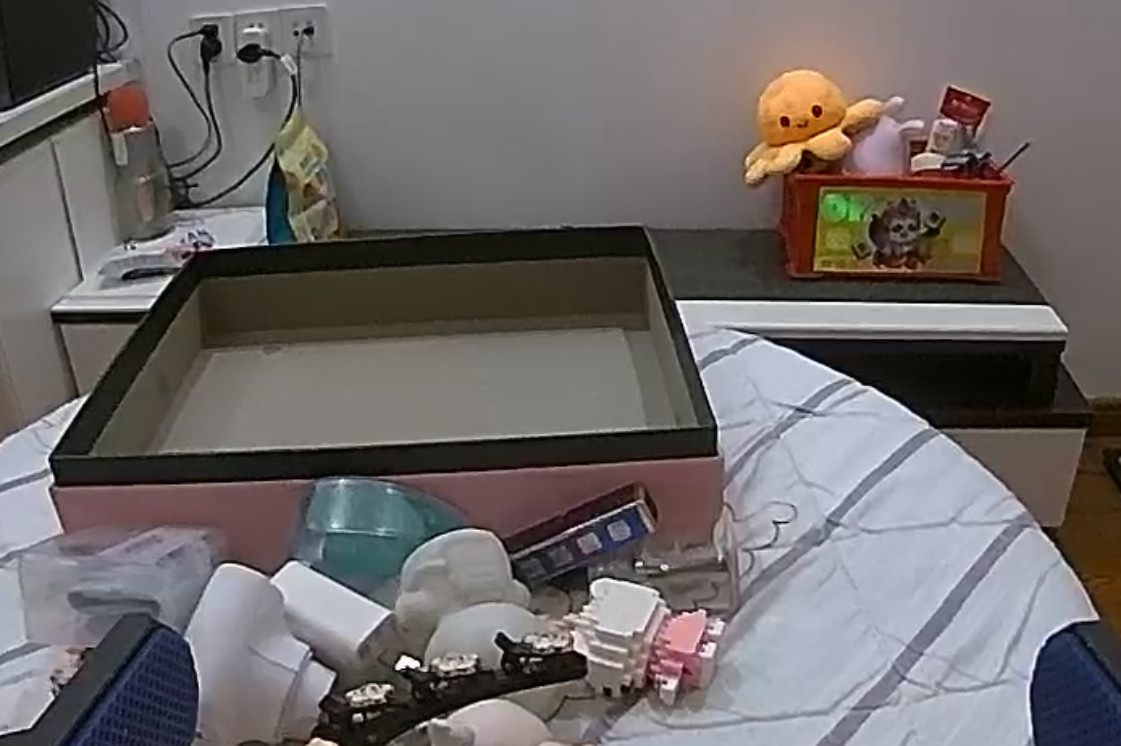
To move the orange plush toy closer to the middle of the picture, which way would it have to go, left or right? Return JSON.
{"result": "left"}

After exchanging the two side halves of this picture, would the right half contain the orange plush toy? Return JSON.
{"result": "no"}

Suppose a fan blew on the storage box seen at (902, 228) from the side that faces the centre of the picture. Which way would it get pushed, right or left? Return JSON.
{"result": "right"}

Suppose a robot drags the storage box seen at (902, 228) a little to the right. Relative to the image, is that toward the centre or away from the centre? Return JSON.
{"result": "away from the centre"}

